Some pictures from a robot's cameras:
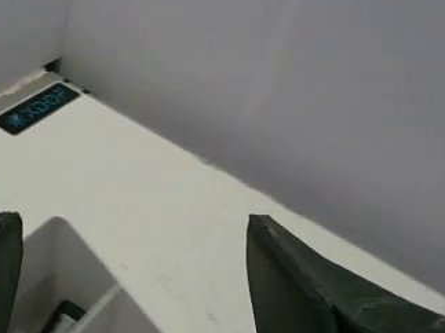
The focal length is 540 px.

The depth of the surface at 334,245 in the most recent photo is 0.535 meters.
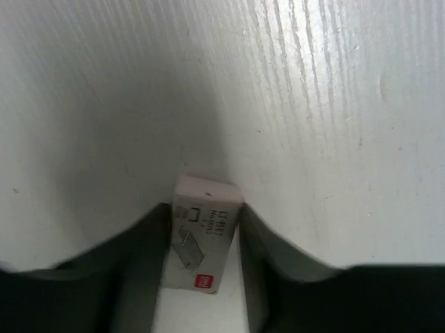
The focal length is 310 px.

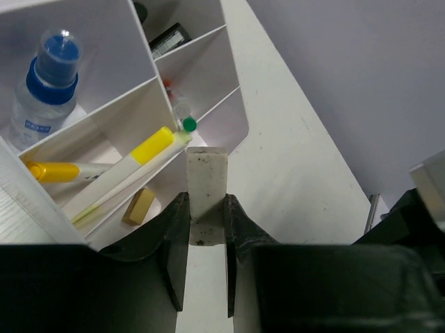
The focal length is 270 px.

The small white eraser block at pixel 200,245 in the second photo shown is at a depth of 0.146 meters.
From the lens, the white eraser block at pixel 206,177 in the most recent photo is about 0.133 meters away.
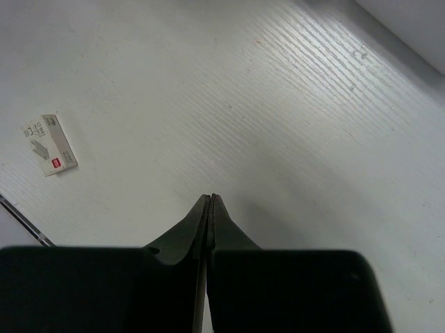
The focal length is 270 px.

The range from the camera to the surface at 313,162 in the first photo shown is 0.572 meters.
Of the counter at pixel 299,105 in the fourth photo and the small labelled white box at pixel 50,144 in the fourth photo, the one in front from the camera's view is the counter.
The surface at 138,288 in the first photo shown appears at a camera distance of 0.426 meters.
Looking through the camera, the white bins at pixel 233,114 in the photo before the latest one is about 0.284 meters away.
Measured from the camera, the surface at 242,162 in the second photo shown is 0.138 meters away.
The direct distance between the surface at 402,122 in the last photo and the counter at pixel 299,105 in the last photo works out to 0.072 meters.
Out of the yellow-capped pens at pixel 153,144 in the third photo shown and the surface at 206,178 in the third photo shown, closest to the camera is the surface at 206,178 in the third photo shown.
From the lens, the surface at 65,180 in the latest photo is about 0.282 meters away.
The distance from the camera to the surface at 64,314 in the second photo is 0.050 meters.
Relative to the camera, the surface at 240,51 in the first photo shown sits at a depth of 0.548 meters.
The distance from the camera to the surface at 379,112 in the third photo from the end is 0.132 meters.
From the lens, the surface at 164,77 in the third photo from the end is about 0.123 meters away.
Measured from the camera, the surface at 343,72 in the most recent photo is 0.193 meters away.
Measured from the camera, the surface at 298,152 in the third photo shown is 0.464 meters away.
